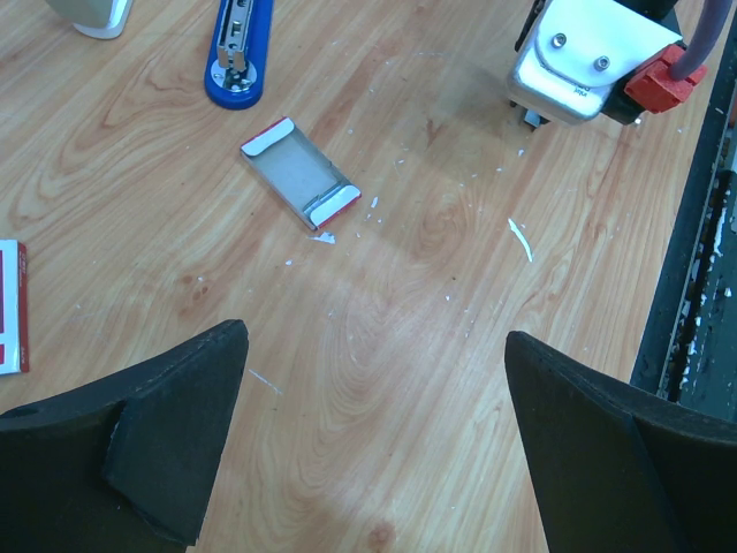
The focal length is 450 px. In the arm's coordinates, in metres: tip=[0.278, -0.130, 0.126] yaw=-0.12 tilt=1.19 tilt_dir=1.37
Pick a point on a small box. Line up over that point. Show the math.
Small box: pixel (14, 294)
Where the gripper would land: (334, 374)
Offset right in the image ≈ -0.165 m
Offset up in the image ≈ 0.029 m
Image right, in the arm's axes = (cos(yaw), sin(yaw)) = (cos(-0.12), sin(-0.12)) = (0.993, -0.120)
Image up, in the arm's axes = (-sin(yaw), cos(yaw)) = (0.120, 0.993)
Move = offset right * image right + offset up * image up = -0.165 * (0.993, -0.120) + 0.029 * (0.120, 0.993) = (-0.160, 0.049) m
Target = tip + move = (0.278, -0.130) + (-0.160, 0.049) = (0.118, -0.081) m
Distance to move = sqrt((-0.160)^2 + 0.049^2) = 0.167 m
Lined up before moving (within 0.02 m)? 0.167 >= 0.02, so no
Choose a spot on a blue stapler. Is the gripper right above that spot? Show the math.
Blue stapler: pixel (238, 48)
Where the gripper would land: (334, 374)
Offset right in the image ≈ -0.073 m
Offset up in the image ≈ 0.188 m
Image right, in the arm's axes = (cos(yaw), sin(yaw)) = (cos(-0.12), sin(-0.12)) = (0.993, -0.120)
Image up, in the arm's axes = (-sin(yaw), cos(yaw)) = (0.120, 0.993)
Move = offset right * image right + offset up * image up = -0.073 * (0.993, -0.120) + 0.188 * (0.120, 0.993) = (-0.050, 0.195) m
Target = tip + move = (0.278, -0.130) + (-0.050, 0.195) = (0.228, 0.065) m
Distance to move = sqrt((-0.050)^2 + 0.195^2) = 0.201 m
Lined up (within 0.02 m)? 0.201 >= 0.02, so no
